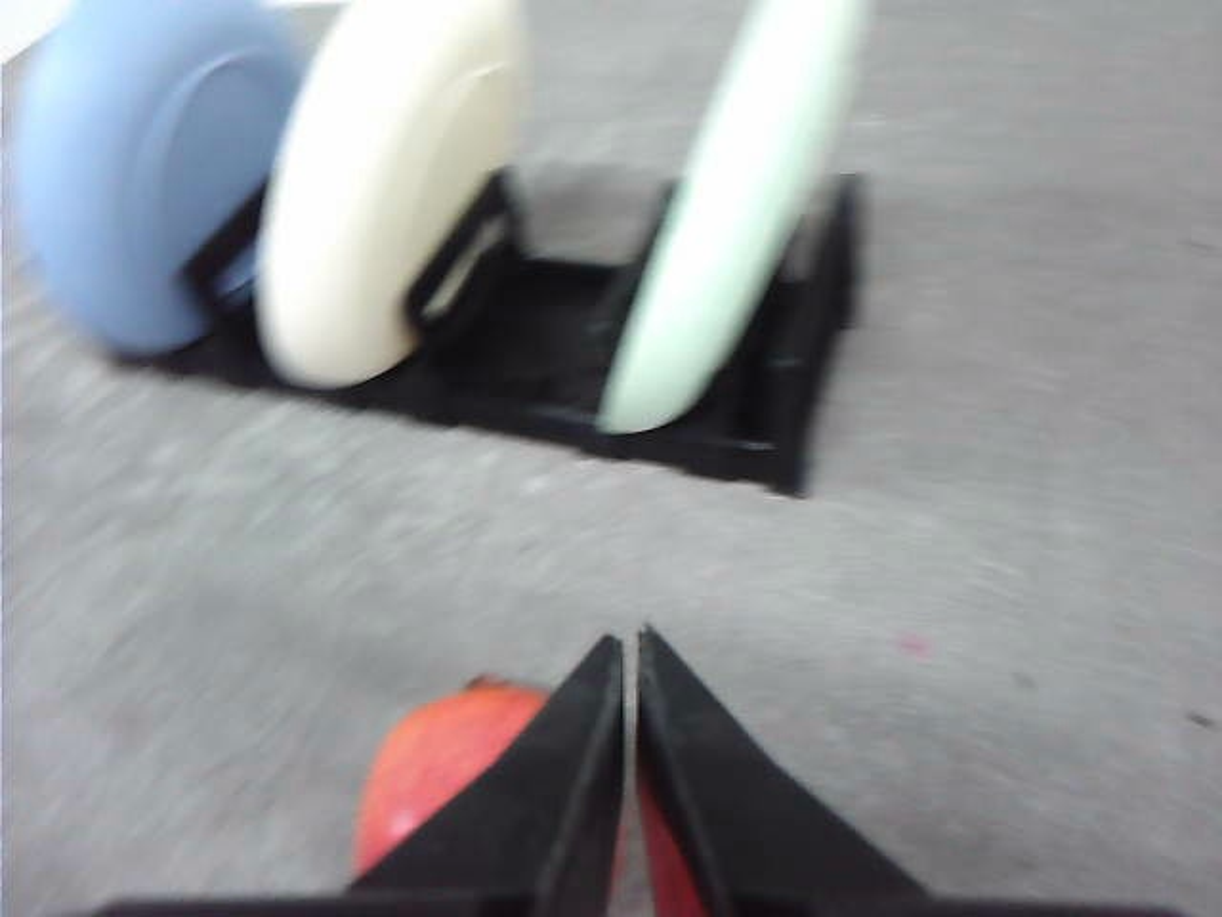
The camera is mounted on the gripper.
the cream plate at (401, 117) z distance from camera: 30.7cm
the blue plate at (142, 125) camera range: 35.3cm
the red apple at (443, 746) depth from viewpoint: 23.9cm
